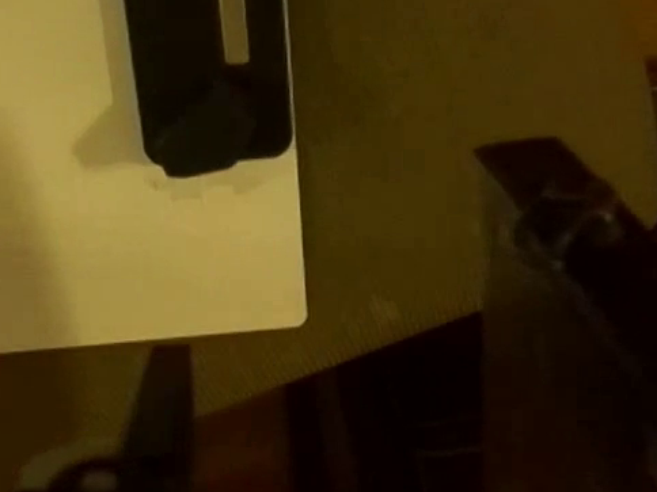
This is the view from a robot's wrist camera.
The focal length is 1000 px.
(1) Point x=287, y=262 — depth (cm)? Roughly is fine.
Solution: Estimated at 44 centimeters.
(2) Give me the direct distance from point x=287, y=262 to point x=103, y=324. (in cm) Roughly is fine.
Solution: Straight line: 9 centimeters.
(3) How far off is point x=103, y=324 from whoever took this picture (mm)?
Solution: Its depth is about 442 millimeters.
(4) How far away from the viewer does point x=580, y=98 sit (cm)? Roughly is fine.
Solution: 44 centimeters, roughly.
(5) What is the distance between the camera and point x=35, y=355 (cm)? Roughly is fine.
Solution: I'd say 45 centimeters.
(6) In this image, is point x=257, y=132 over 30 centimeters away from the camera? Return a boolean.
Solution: True
